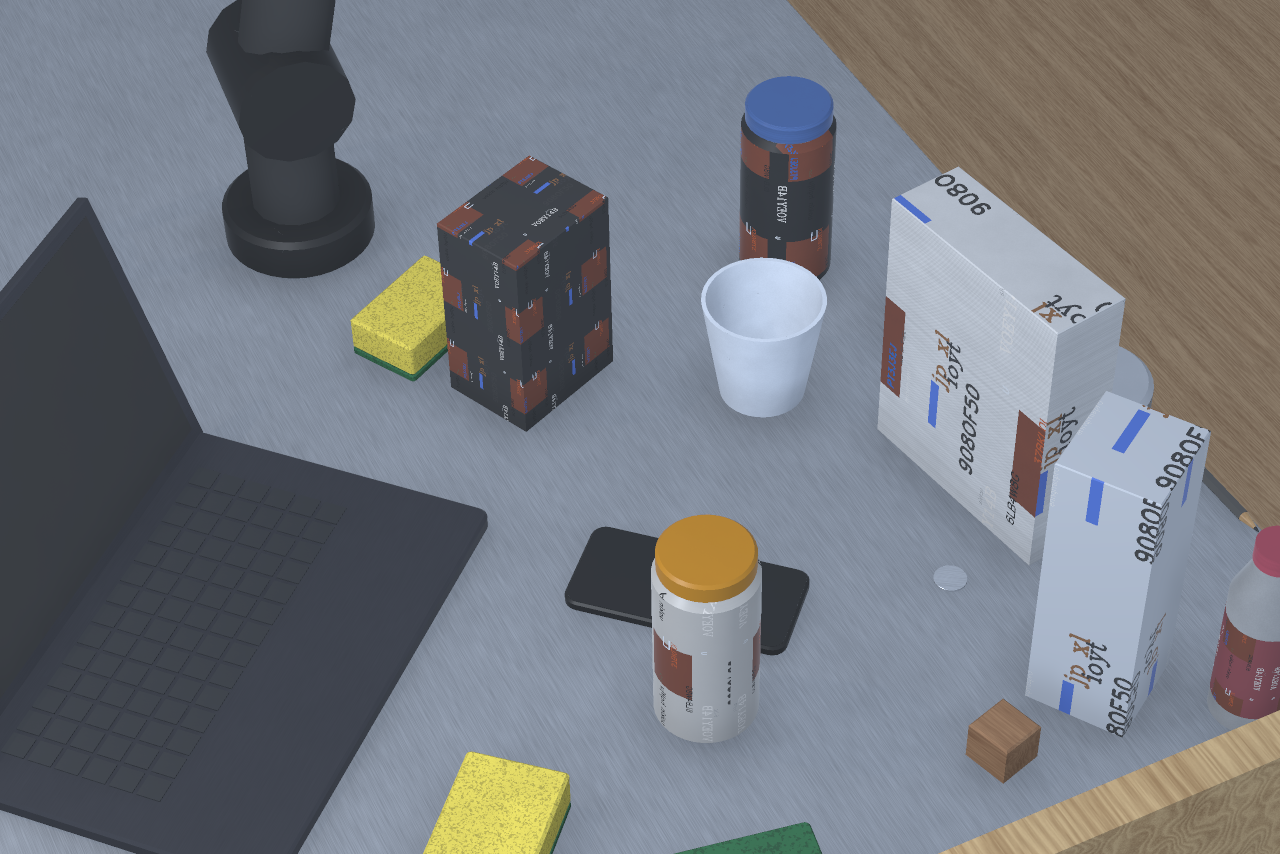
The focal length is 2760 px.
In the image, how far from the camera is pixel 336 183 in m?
2.030

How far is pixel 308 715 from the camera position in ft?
5.651

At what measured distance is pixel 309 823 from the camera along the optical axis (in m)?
1.665

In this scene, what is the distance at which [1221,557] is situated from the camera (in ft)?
5.977

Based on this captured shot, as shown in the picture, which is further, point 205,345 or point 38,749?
point 205,345

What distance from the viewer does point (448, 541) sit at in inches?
71.91

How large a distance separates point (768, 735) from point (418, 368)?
15.88 inches

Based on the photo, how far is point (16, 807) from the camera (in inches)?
66.02

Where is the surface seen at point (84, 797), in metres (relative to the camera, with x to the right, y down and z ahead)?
(-0.338, 0.226, 1.679)

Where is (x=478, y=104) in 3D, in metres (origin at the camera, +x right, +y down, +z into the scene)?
(-0.128, -0.255, 2.179)

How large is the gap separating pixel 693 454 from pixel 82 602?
0.424 metres

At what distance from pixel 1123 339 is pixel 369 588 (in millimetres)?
1316

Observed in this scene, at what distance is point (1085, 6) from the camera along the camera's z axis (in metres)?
3.323

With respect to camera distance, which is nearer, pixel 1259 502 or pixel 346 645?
pixel 346 645

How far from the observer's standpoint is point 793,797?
168.6 centimetres

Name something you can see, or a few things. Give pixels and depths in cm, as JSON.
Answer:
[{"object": "cup", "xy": [763, 314], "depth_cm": 193.9}, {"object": "sponge", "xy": [405, 322], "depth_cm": 194.9}]

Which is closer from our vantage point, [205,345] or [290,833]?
[290,833]

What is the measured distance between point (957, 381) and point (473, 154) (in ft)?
1.676
